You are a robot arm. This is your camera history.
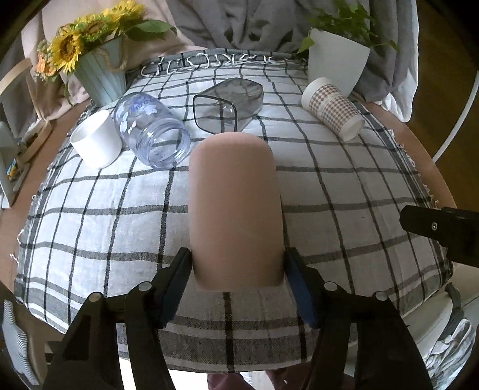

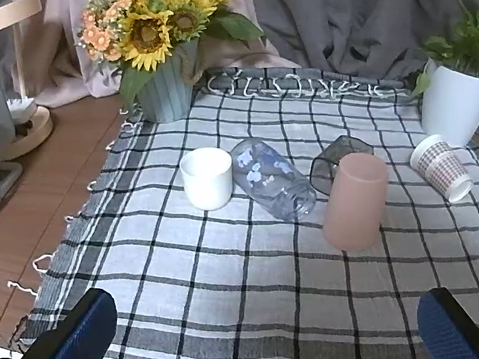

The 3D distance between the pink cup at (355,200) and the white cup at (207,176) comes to 0.183 m.
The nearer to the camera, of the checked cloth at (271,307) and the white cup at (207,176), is the checked cloth.
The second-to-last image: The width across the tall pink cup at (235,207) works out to 0.058 m.
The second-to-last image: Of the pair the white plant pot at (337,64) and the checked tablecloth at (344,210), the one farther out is the white plant pot.
